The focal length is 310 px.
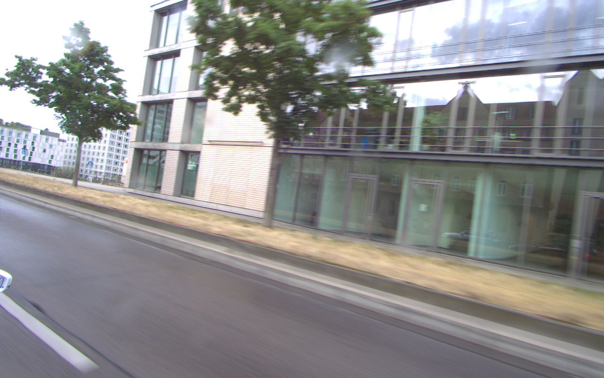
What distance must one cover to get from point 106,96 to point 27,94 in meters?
4.55

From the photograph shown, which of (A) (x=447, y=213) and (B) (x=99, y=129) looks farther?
(B) (x=99, y=129)

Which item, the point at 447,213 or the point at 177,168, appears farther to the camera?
the point at 177,168

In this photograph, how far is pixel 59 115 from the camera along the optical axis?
18.0m

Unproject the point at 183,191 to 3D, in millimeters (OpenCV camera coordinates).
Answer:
(-8691, -439, 22507)

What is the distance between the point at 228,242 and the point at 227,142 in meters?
13.8

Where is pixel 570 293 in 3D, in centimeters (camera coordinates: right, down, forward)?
(550, 189, 638)

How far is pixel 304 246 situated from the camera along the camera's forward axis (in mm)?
7001

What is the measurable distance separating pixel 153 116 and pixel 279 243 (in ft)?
74.7

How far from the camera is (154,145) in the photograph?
23.7m

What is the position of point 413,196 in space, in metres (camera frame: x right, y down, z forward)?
(5.27, -0.06, 14.85)

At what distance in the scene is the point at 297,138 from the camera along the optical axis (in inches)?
433

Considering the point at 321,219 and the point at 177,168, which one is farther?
the point at 177,168

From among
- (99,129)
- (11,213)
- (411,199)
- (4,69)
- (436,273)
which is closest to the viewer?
(436,273)

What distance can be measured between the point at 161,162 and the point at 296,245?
23.1m

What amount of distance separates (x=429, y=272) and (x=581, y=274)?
8737 mm

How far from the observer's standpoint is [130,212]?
9.20 meters

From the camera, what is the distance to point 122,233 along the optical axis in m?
8.05

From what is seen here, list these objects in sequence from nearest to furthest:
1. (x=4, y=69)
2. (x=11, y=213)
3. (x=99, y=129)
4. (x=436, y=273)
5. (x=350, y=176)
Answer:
(x=436, y=273) < (x=11, y=213) < (x=350, y=176) < (x=4, y=69) < (x=99, y=129)

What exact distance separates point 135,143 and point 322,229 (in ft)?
59.0

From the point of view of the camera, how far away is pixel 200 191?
20706 millimetres

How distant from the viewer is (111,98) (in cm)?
1811

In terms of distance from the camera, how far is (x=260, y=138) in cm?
1844
